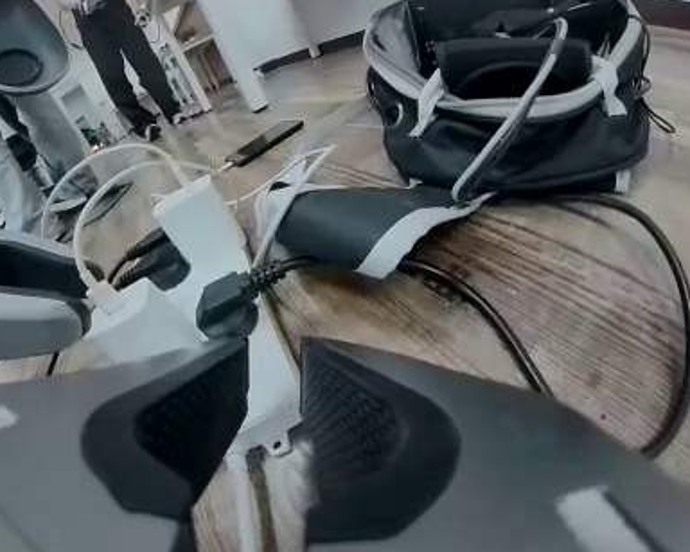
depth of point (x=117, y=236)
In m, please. ~0.402 meters.
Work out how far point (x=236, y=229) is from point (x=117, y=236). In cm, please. ~38.7 centimeters.
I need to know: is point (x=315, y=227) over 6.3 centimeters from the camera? Yes.
